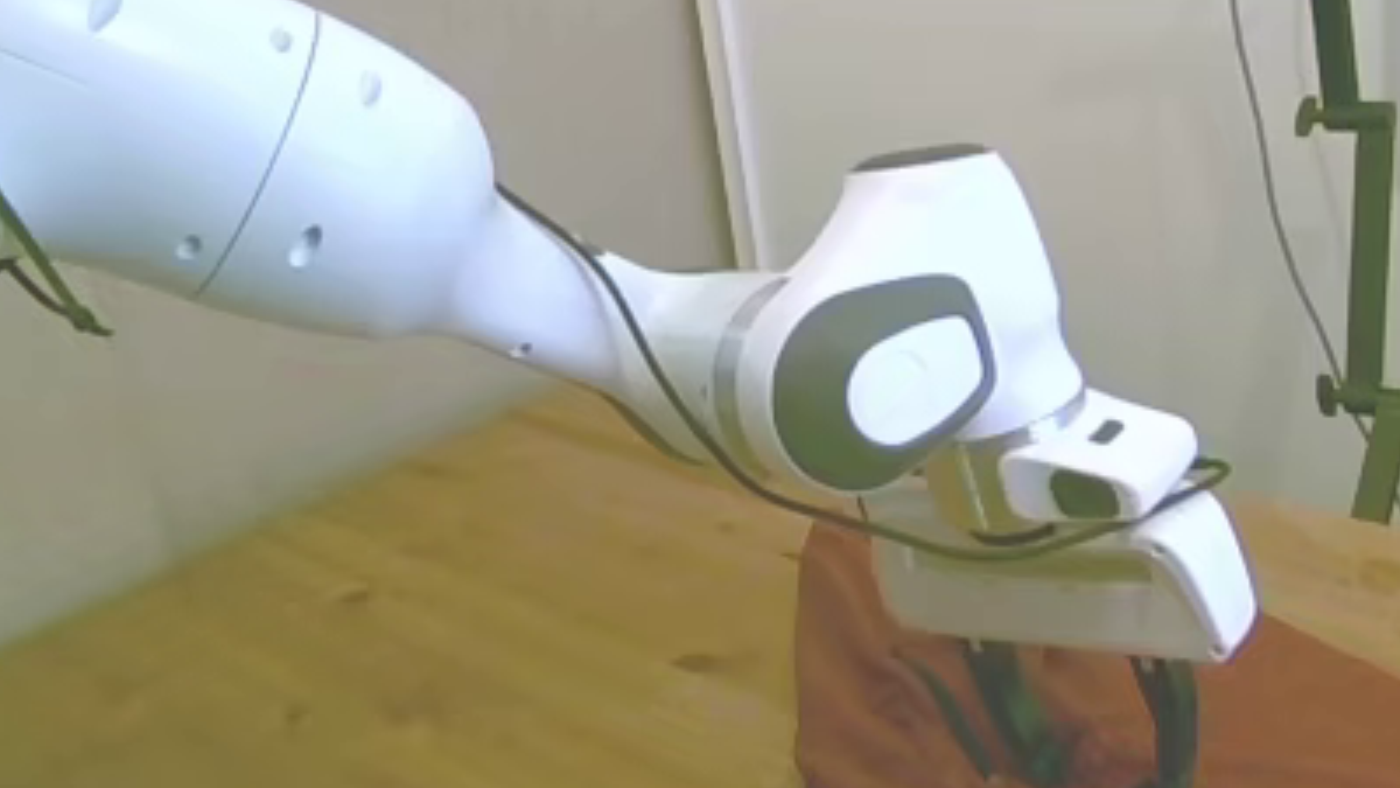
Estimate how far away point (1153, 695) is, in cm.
66.2
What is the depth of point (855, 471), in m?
0.58
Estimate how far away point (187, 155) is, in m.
0.43
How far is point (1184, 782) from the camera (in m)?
0.67
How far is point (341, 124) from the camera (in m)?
0.45
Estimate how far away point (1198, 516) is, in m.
0.62
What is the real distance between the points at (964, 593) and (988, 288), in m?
0.18
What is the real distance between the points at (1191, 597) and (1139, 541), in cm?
3.3
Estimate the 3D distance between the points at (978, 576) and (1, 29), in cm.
49.2
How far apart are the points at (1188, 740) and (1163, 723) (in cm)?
1.4
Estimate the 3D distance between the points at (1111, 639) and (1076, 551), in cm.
4.5
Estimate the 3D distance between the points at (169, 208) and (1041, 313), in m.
0.37
